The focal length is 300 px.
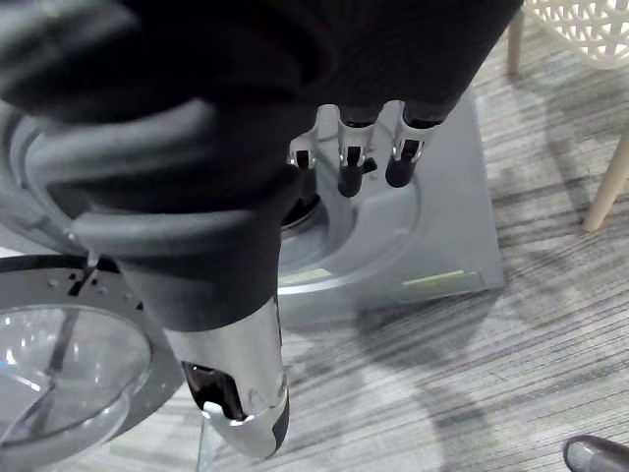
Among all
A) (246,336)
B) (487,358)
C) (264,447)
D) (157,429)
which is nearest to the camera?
(246,336)

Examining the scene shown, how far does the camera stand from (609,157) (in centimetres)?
51.1

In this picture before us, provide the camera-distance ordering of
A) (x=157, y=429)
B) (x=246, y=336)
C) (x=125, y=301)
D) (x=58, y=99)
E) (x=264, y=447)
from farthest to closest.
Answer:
(x=157, y=429) → (x=125, y=301) → (x=264, y=447) → (x=246, y=336) → (x=58, y=99)

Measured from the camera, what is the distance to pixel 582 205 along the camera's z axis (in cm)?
51.3

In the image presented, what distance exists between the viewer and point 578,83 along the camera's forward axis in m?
0.573

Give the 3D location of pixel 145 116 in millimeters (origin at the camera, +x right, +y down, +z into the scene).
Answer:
(-22, -18, 41)

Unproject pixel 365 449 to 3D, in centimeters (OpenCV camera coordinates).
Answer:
(11.4, 39.0, 57.0)

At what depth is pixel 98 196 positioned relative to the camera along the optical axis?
46 mm

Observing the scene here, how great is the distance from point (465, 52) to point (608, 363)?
60.6 centimetres

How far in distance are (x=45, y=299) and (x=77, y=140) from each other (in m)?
0.415

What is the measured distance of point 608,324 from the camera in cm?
44.7

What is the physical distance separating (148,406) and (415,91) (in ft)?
2.076

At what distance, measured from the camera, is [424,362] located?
566 millimetres

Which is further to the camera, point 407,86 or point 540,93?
point 540,93

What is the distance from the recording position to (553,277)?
50.3 cm

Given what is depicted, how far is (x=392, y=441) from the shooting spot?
551mm

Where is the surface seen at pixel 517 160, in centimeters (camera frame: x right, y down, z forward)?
(42.3, -17.2, 59.3)

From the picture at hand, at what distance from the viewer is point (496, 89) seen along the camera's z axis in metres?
0.660

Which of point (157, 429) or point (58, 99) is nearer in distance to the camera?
point (58, 99)

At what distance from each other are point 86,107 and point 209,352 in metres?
0.049

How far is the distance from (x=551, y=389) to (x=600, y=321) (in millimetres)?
131

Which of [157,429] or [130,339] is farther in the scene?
[157,429]

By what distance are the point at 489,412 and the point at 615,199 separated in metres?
0.414
